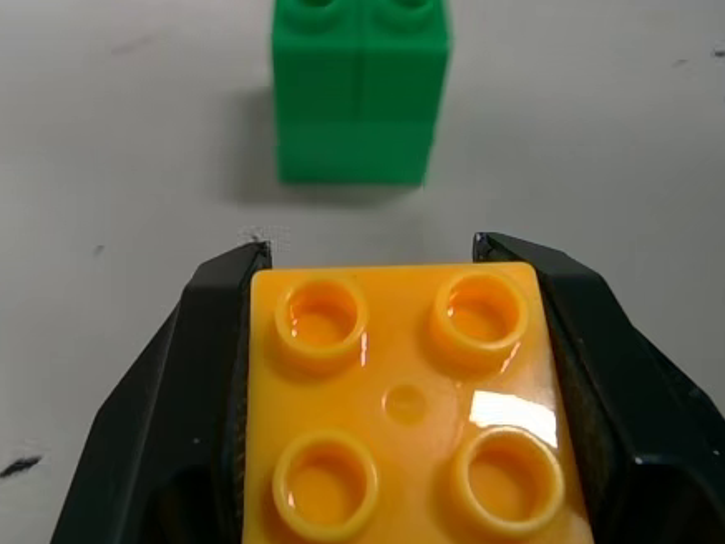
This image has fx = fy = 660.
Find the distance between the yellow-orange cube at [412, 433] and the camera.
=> about 7.0 cm
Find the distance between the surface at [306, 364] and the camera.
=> about 7.2 cm
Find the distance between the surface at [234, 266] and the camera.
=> about 8.9 cm
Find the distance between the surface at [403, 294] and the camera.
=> about 7.8 cm
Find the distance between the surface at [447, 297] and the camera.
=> about 7.6 cm
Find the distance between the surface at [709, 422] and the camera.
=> about 6.6 cm
